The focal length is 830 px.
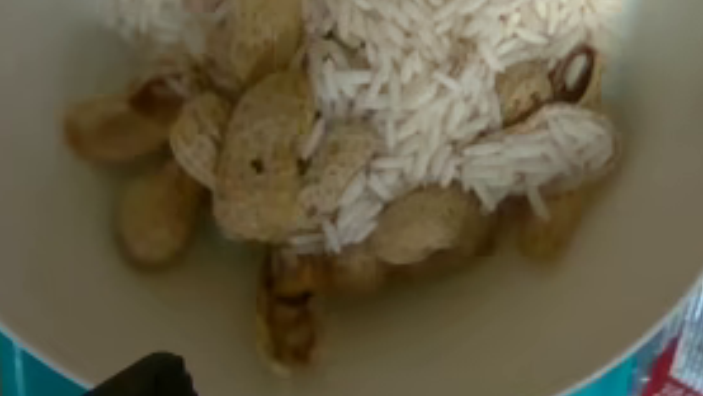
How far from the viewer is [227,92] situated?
14.3cm

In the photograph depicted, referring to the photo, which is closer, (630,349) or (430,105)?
(630,349)

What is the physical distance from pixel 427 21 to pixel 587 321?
5.3 cm

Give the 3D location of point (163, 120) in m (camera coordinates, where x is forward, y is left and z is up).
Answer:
(0.144, 0.030, 0.013)

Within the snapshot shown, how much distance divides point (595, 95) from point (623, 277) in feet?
0.106

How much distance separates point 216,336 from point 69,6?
2.28 inches

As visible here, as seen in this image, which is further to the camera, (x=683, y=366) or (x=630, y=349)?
(x=683, y=366)

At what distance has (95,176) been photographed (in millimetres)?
142

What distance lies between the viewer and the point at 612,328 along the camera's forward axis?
0.115 m

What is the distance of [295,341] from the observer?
0.137 metres

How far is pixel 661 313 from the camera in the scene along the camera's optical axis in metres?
0.110

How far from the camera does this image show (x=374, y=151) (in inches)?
5.34

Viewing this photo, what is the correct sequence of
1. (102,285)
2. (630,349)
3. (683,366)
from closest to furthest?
(630,349) → (102,285) → (683,366)

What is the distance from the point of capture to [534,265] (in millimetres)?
134

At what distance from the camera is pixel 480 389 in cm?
12.4

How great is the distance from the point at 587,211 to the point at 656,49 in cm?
2.9

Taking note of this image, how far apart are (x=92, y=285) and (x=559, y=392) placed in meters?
0.071

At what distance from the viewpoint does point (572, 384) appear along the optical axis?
0.115 meters

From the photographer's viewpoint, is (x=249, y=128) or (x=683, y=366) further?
(x=683, y=366)

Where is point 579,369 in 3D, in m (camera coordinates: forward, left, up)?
(0.116, -0.032, -0.024)

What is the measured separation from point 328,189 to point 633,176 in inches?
1.91

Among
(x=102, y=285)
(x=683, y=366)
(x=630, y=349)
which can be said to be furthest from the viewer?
(x=683, y=366)

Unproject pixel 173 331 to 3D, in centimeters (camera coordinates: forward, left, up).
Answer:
(13.5, 2.6, -2.0)
